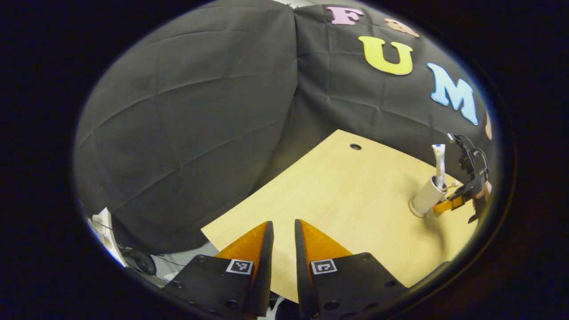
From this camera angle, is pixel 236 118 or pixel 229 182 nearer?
pixel 236 118

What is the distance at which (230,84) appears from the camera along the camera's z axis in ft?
1.923

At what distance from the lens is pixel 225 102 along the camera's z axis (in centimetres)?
61.4

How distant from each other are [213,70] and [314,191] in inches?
28.83

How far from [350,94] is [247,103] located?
25.18 inches

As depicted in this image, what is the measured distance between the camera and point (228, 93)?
60.3 cm

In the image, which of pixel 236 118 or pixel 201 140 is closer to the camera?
pixel 201 140

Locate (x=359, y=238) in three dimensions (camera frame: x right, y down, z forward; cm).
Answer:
(16.5, 19.0, 23.3)

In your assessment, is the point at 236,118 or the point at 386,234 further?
the point at 236,118

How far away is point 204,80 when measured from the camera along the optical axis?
0.471 m

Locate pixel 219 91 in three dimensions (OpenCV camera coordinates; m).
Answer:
(-0.318, -0.389, 0.561)

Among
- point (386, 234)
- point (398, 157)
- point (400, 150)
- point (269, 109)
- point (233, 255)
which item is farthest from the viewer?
point (269, 109)

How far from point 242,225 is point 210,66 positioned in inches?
29.13

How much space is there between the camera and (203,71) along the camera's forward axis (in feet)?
1.445

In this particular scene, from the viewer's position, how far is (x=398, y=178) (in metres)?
0.395

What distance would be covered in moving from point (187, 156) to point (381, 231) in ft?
2.597

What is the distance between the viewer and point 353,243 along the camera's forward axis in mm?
224

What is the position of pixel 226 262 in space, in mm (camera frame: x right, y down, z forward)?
(-36, 72, 61)

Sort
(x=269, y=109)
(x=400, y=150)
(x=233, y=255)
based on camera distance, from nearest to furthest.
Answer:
(x=233, y=255), (x=400, y=150), (x=269, y=109)

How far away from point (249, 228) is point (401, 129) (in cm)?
90.2

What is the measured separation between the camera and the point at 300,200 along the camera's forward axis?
0.328 m

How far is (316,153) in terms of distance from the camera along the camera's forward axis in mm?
513

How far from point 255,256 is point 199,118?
0.670m
